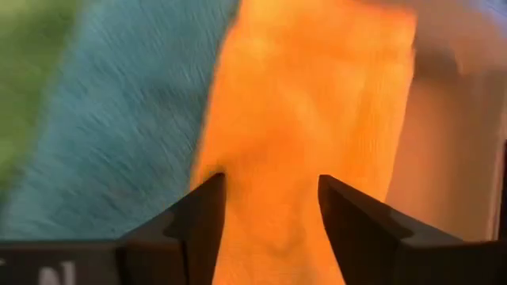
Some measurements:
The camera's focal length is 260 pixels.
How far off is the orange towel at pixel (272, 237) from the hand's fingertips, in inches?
Estimated at 0.8 in.
